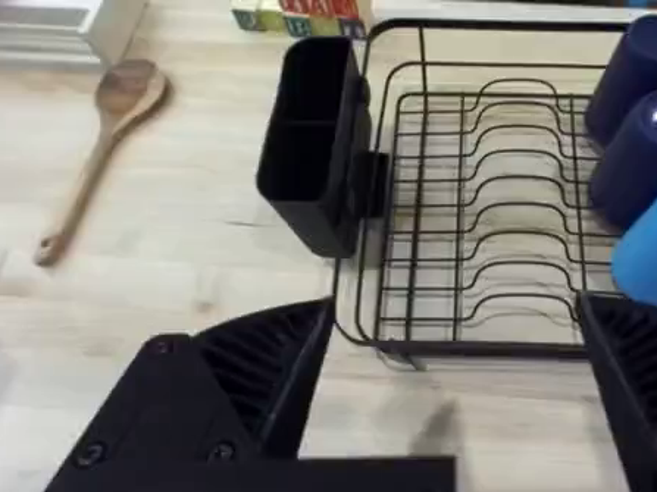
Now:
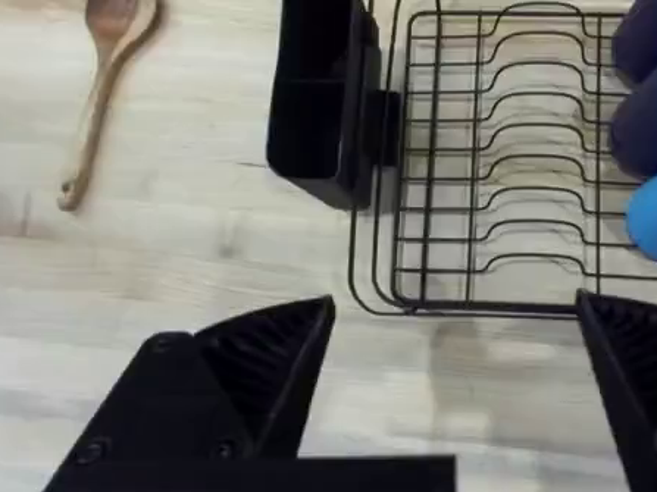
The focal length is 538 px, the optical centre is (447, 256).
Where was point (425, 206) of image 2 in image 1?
[411, 257]
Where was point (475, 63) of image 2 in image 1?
[459, 133]
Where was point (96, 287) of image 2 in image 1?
[59, 344]
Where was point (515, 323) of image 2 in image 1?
[504, 376]
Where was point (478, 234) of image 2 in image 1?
[464, 283]
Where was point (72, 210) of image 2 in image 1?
[47, 266]
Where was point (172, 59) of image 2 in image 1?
[171, 131]
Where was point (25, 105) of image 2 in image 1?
[20, 170]
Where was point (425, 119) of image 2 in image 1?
[412, 179]
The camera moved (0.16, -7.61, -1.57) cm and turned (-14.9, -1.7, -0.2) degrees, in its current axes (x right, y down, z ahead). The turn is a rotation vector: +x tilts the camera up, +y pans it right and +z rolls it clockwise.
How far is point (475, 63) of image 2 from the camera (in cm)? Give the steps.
Match in image 1: (459, 133)
Lens distortion: small
Corrected for the turn = (459, 133) rotated by (14.9, 1.7, 0.2) degrees = (478, -28)
Disparity in y = -28 - 63 = -91 px
Pixels from centre = -28 - 256 = -284 px
Depth = (focal length * move down - pixels from centre * move ahead) / disparity = (538 * (-7.61) - (-284) * (-1.57)) / (-91) = (-4094.18 - 445.88) / (-91) = -4540.06 / (-91) = 49.9 cm
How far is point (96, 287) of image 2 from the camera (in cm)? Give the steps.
Match in image 1: (59, 344)
Lens distortion: small
Corrected for the turn = (59, 344) rotated by (14.9, 1.7, 0.2) degrees = (86, 201)
Disparity in y = 201 - 287 = -86 px
Pixels from centre = 201 - 256 = -55 px
Depth = (focal length * move down - pixels from centre * move ahead) / disparity = (538 * (-7.61) - (-55) * (-1.57)) / (-86) = (-4094.18 - 86.35) / (-86) = -4180.53 / (-86) = 48.6 cm
